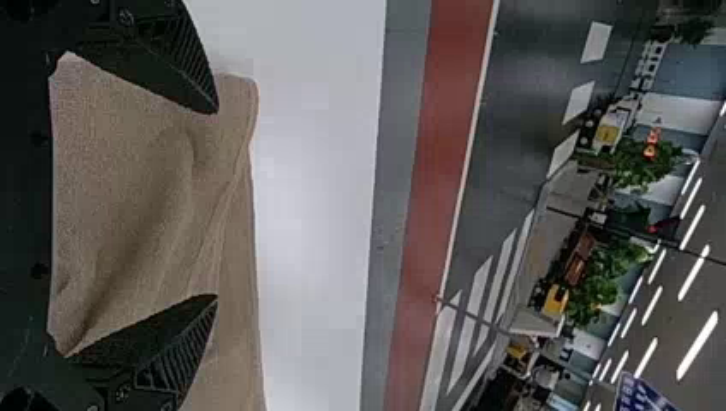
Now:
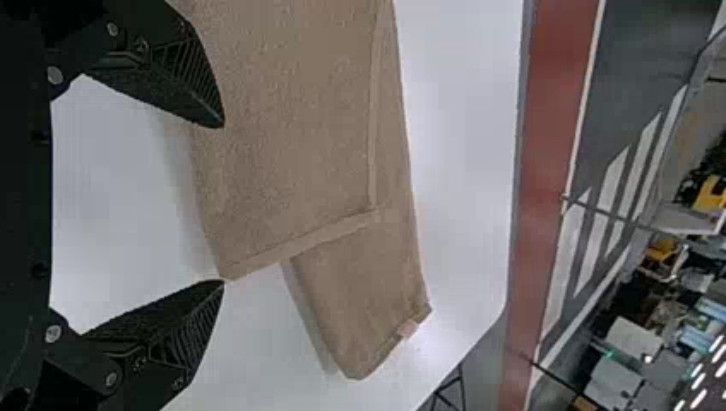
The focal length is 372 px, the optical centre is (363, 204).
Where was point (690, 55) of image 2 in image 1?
[536, 186]
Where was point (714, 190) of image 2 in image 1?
[556, 297]
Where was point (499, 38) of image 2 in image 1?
[352, 200]
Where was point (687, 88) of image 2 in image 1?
[534, 212]
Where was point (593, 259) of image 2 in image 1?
[463, 357]
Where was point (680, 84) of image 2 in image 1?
[529, 208]
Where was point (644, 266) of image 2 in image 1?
[506, 363]
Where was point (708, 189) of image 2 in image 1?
[552, 295]
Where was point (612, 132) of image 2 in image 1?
[479, 243]
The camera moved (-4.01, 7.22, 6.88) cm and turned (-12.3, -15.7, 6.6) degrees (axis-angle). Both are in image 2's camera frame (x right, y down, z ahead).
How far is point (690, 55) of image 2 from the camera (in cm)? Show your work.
In image 1: (536, 186)
Lens distortion: small
Corrected for the turn = (536, 186) rotated by (12.3, 15.7, -6.6) degrees = (685, 59)
Disparity in x = 685 - 690 = -5 px, too small to triangulate
Depth ≈ 446.0 cm
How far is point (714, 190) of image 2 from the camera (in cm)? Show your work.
In image 1: (556, 297)
Lens distortion: small
Corrected for the turn = (556, 297) rotated by (12.3, 15.7, -6.6) degrees = (710, 192)
Disparity in x = 710 - 714 = -4 px, too small to triangulate
Depth ≈ 649.3 cm
